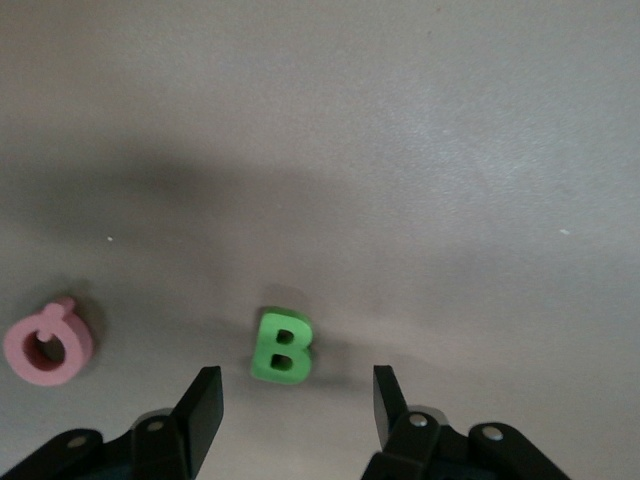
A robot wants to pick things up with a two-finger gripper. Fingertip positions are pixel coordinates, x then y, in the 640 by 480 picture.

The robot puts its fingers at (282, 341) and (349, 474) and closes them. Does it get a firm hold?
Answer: No

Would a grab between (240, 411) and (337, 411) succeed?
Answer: No

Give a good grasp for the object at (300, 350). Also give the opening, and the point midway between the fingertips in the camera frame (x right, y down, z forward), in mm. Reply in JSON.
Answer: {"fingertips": [[232, 333], [336, 354]], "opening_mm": 47, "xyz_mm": [-17, 45, 171]}

